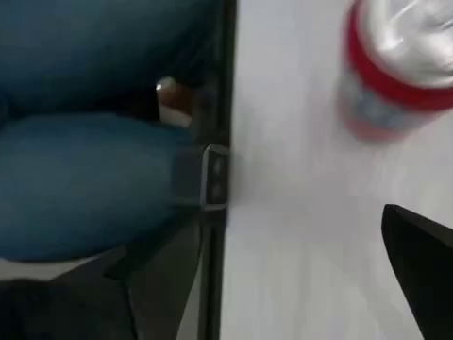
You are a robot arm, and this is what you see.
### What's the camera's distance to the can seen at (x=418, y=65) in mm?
112 mm

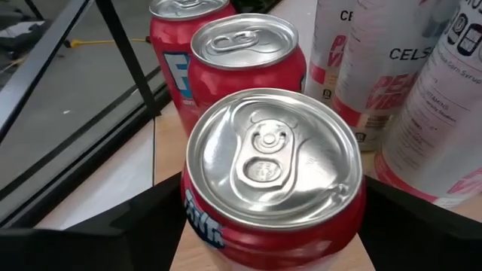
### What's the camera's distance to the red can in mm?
69 mm

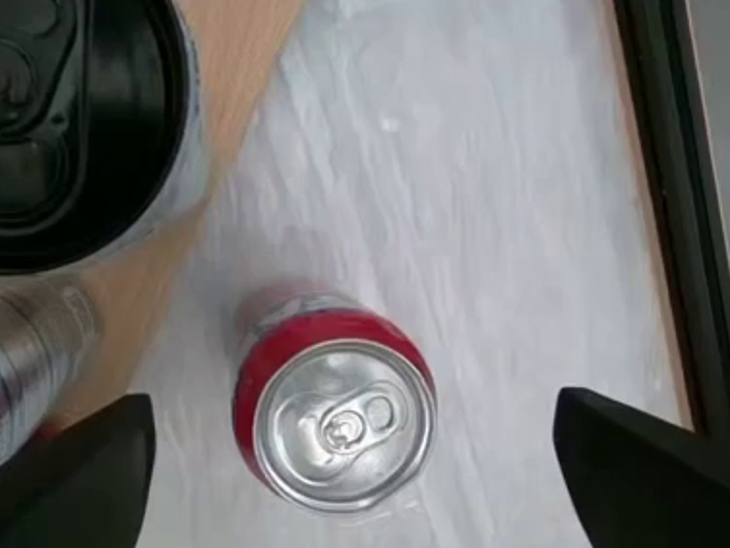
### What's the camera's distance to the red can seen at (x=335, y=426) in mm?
185 mm

